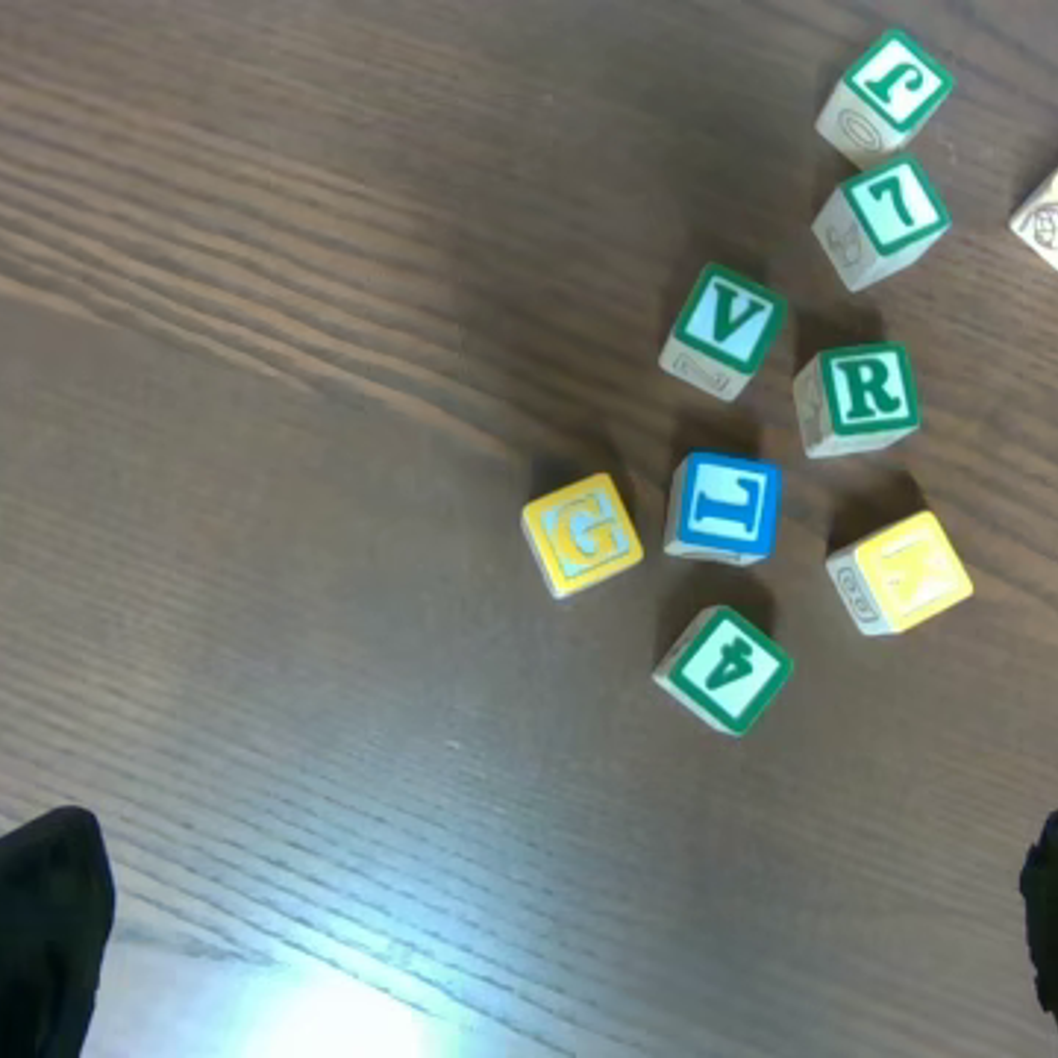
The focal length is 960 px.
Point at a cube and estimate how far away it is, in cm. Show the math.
Position in the image: (724, 671)
Edge pixels: (683, 637), (768, 705)
Size in the image = √((768 − 683)² + (705 − 637)²) = 109 px
Actual size ≈ 3.4 cm
Distance from the camera = focal length × actual size ÷ size in the image = 960 × 3.4 ÷ 109 = 29.9 cm
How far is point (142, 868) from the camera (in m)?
0.311
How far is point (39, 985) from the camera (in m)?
0.084
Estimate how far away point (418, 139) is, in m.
0.351
